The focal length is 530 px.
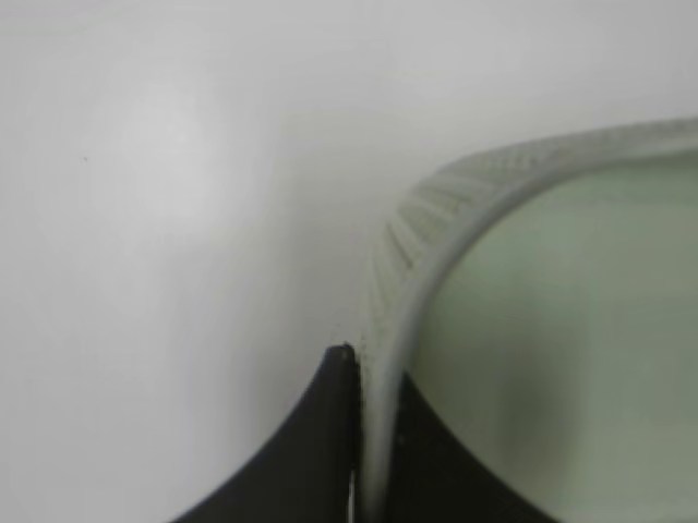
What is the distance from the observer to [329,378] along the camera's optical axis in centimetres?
10.0

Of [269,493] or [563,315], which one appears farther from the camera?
[563,315]

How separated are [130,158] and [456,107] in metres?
0.138

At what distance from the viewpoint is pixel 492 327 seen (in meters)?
0.173

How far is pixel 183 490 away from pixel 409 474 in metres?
0.206

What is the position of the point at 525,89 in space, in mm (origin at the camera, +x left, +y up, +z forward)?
(-79, 69, 241)

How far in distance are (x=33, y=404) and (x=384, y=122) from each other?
187 mm

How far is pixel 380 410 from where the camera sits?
0.091 m

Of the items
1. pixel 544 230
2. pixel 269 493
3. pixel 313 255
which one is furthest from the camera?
pixel 313 255

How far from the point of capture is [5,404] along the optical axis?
0.221m

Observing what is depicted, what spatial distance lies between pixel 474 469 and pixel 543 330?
111mm

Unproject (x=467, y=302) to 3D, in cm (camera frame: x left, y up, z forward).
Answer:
(-3.8, -1.9, 17.2)

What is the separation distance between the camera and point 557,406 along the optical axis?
17.9 cm

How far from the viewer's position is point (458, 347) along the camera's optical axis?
173 millimetres

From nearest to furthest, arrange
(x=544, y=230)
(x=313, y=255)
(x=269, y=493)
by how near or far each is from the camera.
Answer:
(x=269, y=493)
(x=544, y=230)
(x=313, y=255)

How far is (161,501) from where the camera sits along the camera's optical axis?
241mm

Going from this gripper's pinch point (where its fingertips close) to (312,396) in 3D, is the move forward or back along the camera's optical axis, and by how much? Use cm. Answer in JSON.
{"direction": "back", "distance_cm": 2.6}

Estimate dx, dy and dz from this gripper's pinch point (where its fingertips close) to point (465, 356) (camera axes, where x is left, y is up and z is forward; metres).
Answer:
(-0.035, -0.005, 0.053)

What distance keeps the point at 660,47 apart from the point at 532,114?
0.226 feet

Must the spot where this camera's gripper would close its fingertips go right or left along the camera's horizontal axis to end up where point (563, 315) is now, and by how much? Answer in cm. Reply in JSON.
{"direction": "right", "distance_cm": 6.7}

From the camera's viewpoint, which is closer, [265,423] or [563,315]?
[563,315]

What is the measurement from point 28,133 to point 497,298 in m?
0.180

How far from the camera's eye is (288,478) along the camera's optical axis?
71 millimetres

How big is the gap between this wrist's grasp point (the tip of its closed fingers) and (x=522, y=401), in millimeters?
82

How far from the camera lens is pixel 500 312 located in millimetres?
173

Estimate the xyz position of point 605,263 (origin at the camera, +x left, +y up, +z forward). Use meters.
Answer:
(-0.082, -0.006, 0.174)

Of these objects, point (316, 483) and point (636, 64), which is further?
point (636, 64)
